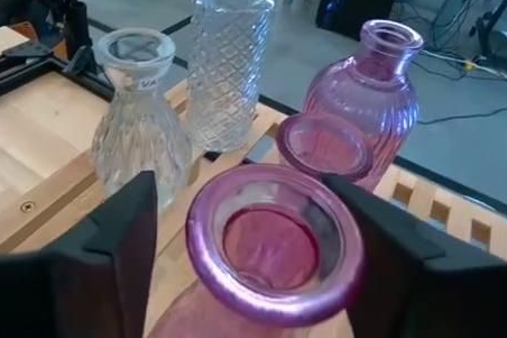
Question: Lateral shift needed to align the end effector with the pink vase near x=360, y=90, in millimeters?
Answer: 68 to the right

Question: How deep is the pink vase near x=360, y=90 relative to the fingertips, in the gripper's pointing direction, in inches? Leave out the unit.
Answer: 3.6

